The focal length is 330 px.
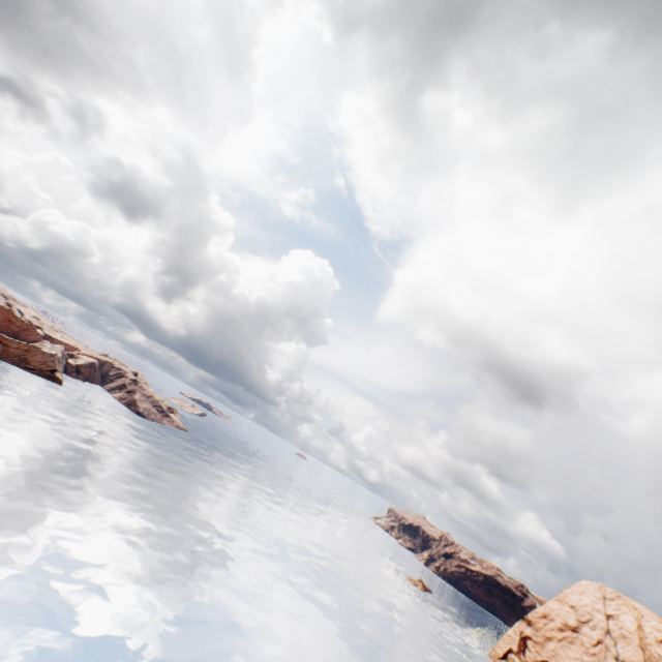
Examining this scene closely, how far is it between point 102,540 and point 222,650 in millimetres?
20020

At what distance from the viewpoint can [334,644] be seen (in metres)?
48.0

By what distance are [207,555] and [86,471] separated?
2593 centimetres

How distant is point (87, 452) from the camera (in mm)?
64875

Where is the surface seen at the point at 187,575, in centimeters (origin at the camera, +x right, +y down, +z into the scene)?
(-1930, 3296, 4459)

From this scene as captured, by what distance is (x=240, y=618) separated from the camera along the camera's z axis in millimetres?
42156

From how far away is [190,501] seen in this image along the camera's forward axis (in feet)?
230

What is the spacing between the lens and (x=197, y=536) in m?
56.7

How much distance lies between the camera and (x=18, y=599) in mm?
28297

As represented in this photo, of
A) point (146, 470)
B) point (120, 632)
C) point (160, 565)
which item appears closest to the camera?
point (120, 632)

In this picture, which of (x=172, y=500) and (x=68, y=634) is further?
(x=172, y=500)

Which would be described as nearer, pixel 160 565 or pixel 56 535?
pixel 56 535

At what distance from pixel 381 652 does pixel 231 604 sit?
28.0 meters

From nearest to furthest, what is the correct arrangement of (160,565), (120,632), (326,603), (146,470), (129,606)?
(120,632) < (129,606) < (160,565) < (326,603) < (146,470)

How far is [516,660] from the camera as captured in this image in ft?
251

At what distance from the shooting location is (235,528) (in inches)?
2726

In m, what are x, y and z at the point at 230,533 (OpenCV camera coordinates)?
(-19.90, 39.90, 65.31)

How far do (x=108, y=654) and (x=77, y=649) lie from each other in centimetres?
256

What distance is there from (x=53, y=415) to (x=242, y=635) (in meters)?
64.6

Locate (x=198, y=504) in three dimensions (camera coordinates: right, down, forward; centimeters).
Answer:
(-2834, 3694, 7056)

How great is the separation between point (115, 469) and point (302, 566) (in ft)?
140

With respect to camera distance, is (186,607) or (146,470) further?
(146,470)

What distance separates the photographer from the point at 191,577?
1758 inches
